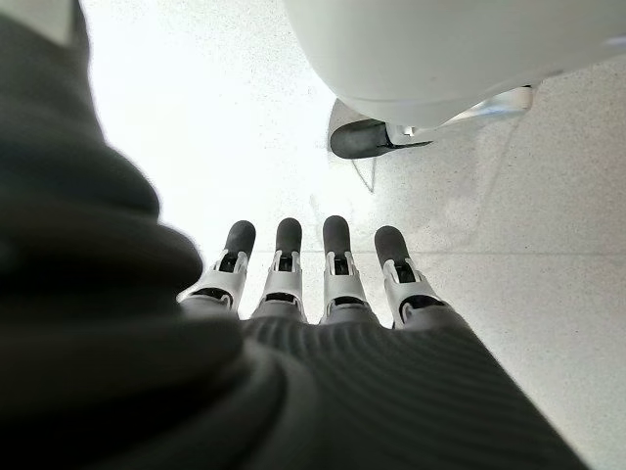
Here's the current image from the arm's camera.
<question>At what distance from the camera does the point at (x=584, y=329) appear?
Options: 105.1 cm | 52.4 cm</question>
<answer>52.4 cm</answer>
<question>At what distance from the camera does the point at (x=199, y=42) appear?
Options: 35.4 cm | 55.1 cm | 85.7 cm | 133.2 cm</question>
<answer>55.1 cm</answer>
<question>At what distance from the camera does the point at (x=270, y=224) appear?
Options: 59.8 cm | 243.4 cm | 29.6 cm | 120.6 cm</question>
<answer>59.8 cm</answer>
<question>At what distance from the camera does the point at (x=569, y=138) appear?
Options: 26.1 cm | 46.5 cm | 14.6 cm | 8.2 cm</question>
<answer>46.5 cm</answer>
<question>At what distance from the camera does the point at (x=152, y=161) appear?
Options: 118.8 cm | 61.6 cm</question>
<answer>61.6 cm</answer>
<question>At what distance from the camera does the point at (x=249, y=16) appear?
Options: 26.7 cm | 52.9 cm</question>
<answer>52.9 cm</answer>
